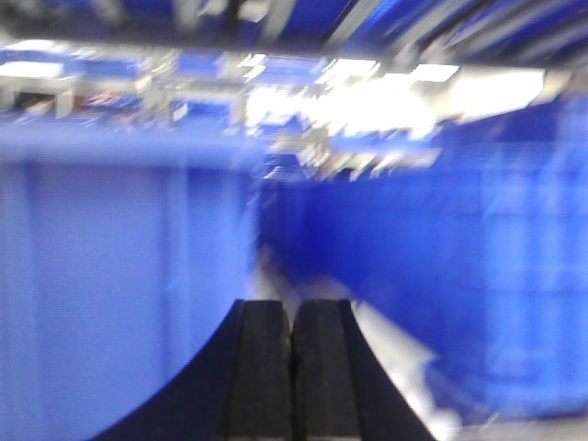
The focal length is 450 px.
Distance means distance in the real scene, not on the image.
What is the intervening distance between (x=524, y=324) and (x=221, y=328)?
0.28m

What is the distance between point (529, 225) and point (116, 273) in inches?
10.30

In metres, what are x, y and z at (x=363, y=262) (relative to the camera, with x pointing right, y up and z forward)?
(0.093, -0.074, 0.541)

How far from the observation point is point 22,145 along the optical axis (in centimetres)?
20.0

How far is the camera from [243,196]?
24.4cm

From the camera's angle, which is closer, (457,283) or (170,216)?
(170,216)

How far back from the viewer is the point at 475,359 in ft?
1.06

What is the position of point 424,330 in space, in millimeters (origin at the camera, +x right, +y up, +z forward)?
(117, -110, 382)

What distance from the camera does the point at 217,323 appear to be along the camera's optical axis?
236mm

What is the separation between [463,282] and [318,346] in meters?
0.28

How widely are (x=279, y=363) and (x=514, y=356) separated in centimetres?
28.6

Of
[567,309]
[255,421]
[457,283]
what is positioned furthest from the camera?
[457,283]

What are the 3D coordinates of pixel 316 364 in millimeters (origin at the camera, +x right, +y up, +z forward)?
(6, -31, 85)

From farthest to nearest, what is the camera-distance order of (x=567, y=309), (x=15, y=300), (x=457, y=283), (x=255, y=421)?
(x=457, y=283)
(x=567, y=309)
(x=15, y=300)
(x=255, y=421)

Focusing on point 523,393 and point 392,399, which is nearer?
point 392,399

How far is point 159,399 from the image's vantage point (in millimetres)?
73

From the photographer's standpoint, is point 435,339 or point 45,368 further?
point 435,339

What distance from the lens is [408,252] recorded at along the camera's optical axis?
427 mm

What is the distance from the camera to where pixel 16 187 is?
20.8cm

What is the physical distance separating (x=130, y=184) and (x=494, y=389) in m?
0.28

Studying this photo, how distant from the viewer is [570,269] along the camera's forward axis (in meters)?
0.29

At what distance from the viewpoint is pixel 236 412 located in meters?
0.07

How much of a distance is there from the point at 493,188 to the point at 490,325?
0.10m
